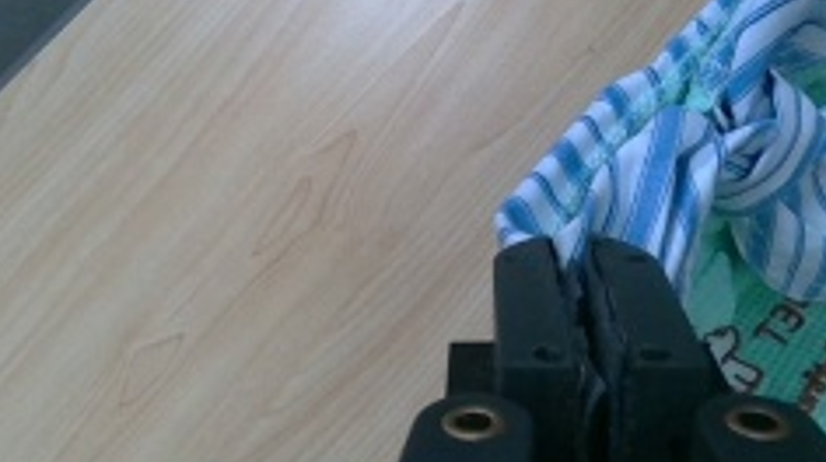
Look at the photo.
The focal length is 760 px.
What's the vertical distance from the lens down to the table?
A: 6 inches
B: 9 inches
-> B
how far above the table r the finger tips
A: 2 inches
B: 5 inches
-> B
